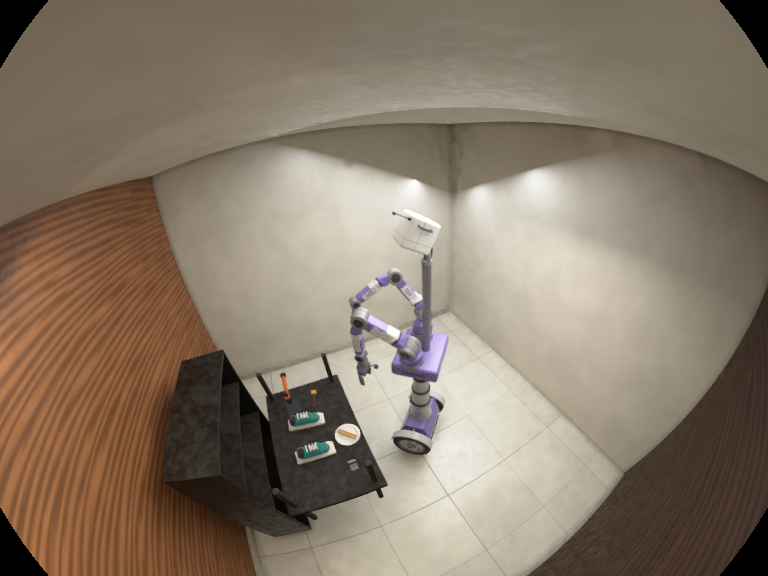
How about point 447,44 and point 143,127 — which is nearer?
point 447,44

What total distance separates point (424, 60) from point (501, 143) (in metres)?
2.020

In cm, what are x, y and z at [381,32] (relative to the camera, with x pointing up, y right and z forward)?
(44.8, -0.4, 31.4)

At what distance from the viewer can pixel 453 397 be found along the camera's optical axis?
8.442 ft

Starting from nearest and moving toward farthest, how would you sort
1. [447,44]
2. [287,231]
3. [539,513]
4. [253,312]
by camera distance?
1. [447,44]
2. [539,513]
3. [287,231]
4. [253,312]

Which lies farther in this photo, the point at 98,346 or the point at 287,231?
the point at 287,231

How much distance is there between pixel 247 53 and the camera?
29.5 cm

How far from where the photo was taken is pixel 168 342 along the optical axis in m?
1.568

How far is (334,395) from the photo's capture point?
185.1cm

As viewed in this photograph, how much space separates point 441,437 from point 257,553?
6.467 feet

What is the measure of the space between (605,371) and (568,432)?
0.802 meters

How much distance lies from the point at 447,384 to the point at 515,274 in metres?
1.375

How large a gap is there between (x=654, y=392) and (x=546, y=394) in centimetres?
126.9

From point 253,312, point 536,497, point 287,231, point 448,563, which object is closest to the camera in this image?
point 448,563

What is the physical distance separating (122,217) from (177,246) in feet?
2.868

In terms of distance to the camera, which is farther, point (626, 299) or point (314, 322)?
point (314, 322)

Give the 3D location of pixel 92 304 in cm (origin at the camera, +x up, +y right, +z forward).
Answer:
(-8.5, -151.0, 77.8)

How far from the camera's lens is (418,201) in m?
2.885

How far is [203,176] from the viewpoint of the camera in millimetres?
1866

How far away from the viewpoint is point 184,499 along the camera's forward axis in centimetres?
91.2

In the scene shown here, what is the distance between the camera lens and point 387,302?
3348 mm

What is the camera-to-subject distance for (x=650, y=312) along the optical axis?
1.172 metres

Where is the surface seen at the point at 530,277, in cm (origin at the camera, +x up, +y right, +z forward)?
(9.9, 138.8, 226.3)
